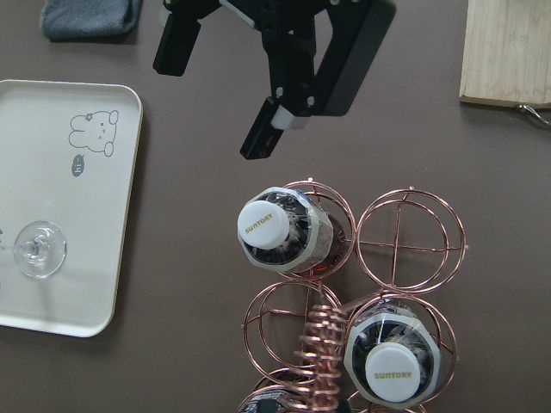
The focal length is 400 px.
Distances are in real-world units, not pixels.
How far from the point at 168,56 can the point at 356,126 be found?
0.934ft

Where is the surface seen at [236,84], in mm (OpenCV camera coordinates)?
(-48, -152, 490)

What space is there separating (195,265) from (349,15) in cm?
36.0

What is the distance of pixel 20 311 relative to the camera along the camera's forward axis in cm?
48.5

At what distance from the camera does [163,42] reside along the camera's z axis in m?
0.22

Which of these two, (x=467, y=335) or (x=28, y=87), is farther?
(x=28, y=87)

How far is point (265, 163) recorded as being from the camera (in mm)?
474

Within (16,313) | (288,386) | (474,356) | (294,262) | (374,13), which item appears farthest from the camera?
(16,313)

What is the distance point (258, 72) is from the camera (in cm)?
48.8

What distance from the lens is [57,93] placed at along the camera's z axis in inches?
20.26

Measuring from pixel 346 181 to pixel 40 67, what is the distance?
0.42 meters

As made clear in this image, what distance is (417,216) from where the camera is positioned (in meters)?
0.45

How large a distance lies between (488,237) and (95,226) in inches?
17.86

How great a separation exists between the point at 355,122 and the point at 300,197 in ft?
0.71

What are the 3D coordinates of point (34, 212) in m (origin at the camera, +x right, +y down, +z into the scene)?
(-0.301, 0.004, 0.499)

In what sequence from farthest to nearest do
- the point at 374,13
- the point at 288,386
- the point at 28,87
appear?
the point at 28,87
the point at 288,386
the point at 374,13

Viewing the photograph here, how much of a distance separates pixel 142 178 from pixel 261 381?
0.27 metres

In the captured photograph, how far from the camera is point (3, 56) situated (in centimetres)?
53.2

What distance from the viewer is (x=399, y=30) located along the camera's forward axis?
0.47 meters

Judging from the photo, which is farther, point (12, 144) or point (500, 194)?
point (12, 144)

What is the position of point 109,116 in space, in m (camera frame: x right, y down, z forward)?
(-0.208, -0.116, 0.502)

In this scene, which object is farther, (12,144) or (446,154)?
(12,144)

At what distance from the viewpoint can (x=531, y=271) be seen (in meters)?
0.42
